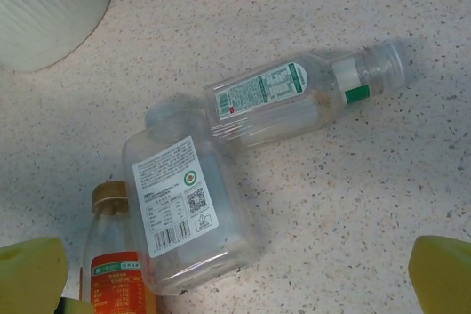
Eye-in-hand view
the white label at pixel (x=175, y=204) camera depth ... 27.5 centimetres
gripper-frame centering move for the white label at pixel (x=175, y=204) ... Left: 4.6 centimetres / down: 10.5 centimetres
